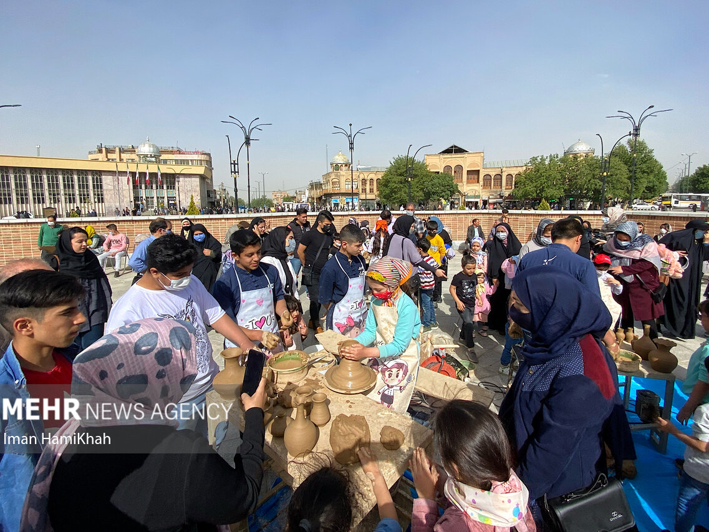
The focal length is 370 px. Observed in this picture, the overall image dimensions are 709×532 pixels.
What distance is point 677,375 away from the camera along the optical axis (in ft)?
15.0

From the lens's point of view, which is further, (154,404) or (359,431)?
(359,431)

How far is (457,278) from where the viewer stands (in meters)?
5.52

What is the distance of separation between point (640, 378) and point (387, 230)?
4.78 m

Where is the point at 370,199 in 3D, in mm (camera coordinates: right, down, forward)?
(3093, -13054, 72713)

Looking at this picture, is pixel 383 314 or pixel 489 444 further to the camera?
pixel 383 314

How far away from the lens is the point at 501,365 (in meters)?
4.75

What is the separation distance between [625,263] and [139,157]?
228ft

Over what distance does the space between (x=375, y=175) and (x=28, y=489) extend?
72.9m

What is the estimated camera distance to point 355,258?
4145 mm

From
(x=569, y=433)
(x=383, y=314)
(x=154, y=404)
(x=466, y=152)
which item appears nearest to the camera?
(x=154, y=404)

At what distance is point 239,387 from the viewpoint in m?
2.19

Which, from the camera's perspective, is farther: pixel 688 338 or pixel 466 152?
pixel 466 152

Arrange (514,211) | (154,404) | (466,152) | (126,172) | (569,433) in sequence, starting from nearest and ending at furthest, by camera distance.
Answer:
(154,404) → (569,433) → (514,211) → (126,172) → (466,152)

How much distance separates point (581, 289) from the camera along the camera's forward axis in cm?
170

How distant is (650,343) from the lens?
427cm

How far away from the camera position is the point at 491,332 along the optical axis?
607 centimetres

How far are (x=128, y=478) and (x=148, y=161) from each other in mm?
64385

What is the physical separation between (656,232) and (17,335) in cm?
1570

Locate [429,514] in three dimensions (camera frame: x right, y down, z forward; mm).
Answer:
(317, 1042, 1552)

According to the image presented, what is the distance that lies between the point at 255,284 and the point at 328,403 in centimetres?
158

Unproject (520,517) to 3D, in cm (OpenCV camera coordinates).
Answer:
(63, 96, 140)

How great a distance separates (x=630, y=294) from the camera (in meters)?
5.04
